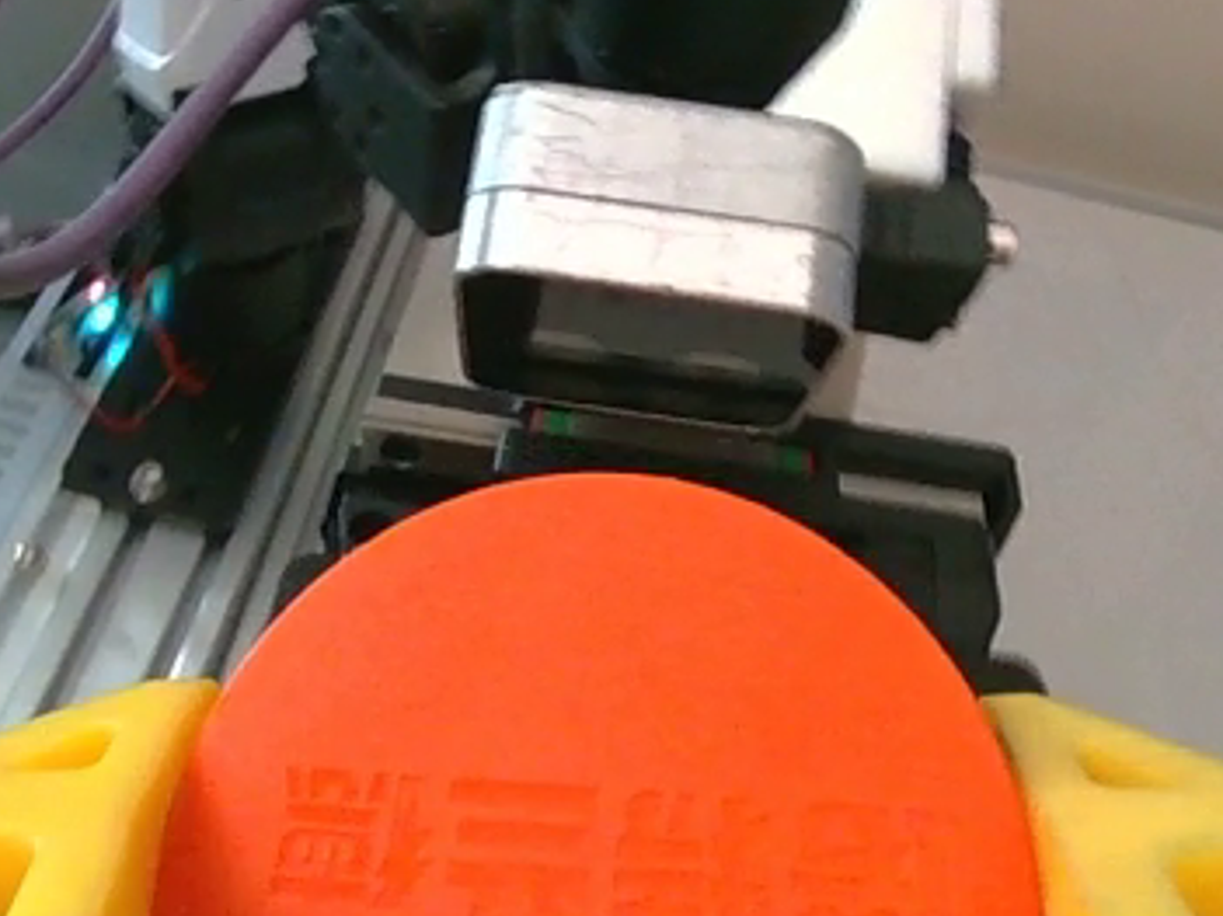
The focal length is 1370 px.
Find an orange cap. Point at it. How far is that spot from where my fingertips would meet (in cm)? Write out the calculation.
Where the fingertips would meet: at (605, 768), depth ≈ 9.4 cm
Orange cap: at (597, 802), depth ≈ 7.4 cm
Forward = object depth - fingertip depth = 7.4 - 9.4 = -2.0 cm
Right of the fingertips ≈ -0.1 cm
Down from the fingertips ≈ -0.5 cm
Total distance = √(forward² + right² + down²) = √((-2.0)² + (-0.1)² + (-0.5)²) = 2.1 cm
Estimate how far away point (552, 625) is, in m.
0.079
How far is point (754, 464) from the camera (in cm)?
19.3
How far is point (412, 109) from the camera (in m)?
0.289
